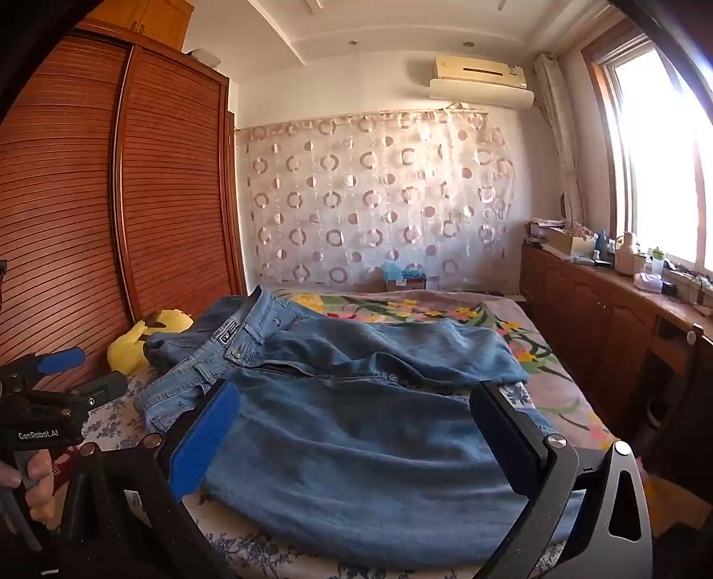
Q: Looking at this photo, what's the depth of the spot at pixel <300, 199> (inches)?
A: The camera is 84.3 in from the spot at pixel <300, 199>.
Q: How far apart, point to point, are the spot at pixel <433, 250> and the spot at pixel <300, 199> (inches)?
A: 45.2 in or so.
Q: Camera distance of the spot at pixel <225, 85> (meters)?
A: 1.060 m.
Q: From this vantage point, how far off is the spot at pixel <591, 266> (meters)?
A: 1.116 m or so.
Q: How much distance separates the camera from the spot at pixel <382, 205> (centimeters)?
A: I'd say 207.3 cm.
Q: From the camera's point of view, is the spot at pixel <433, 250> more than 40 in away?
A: Yep
